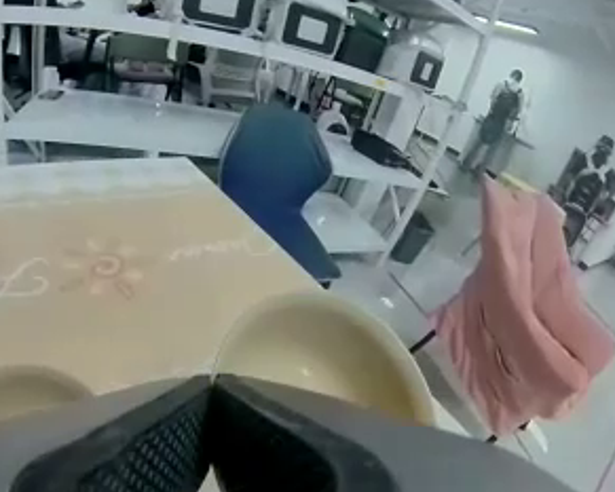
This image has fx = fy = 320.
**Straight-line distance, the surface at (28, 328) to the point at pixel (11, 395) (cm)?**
9.2 centimetres

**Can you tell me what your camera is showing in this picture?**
My gripper is by a pale bowl at a table with a patterned tan cover, with a blue chair, a chair draped in pink fabric, and shelves of equipment in the room beyond.

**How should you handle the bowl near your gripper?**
Grip it gently by the rim and keep it level so that it doesn't slip or tip.

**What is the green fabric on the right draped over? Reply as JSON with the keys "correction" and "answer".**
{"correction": "The fabric on the right is pink, not green.", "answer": "It appears to be draped over a chair."}

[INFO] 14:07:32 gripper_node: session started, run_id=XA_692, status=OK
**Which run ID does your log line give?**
The run ID in the log line is XA_692.

